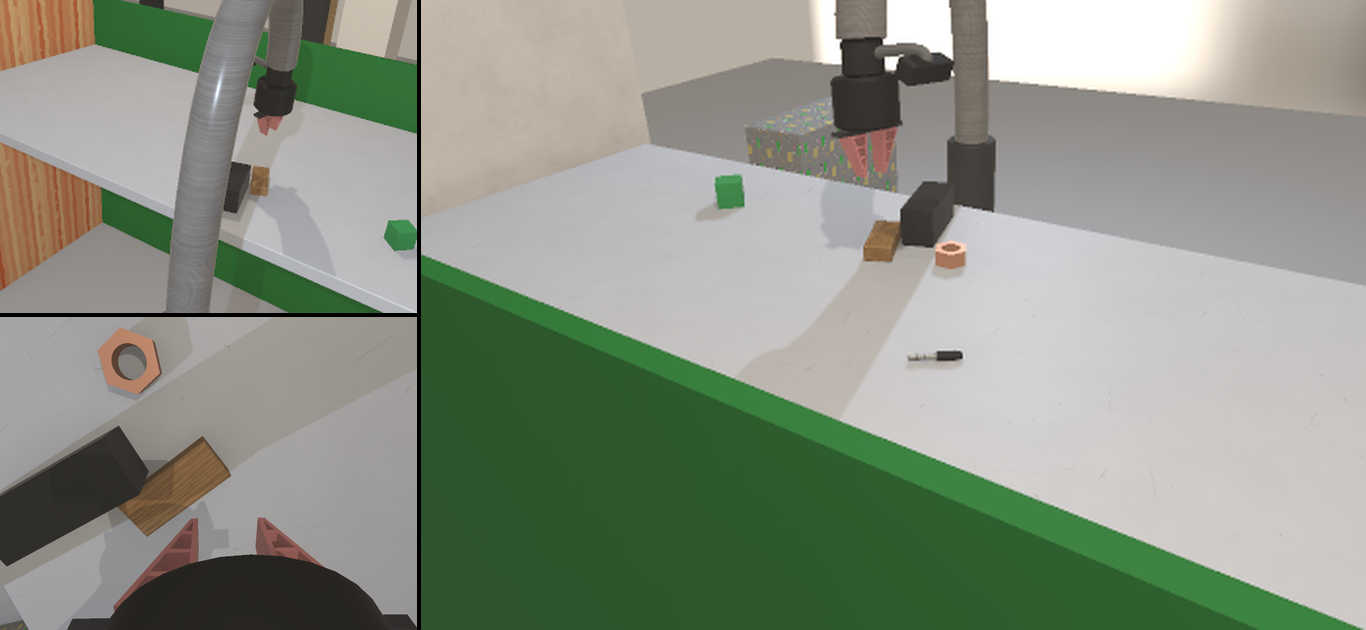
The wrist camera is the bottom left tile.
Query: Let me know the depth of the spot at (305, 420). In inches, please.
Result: Roughly 9.5 inches.
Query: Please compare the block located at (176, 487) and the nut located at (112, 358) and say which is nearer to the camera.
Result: The nut is nearer the lens.
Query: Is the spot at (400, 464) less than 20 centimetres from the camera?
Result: No
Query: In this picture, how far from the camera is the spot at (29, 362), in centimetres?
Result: About 21.2 centimetres from the camera.
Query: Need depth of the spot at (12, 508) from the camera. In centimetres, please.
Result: The depth is 19.2 centimetres.
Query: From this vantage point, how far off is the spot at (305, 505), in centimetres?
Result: The spot at (305, 505) sits about 27.0 centimetres away.
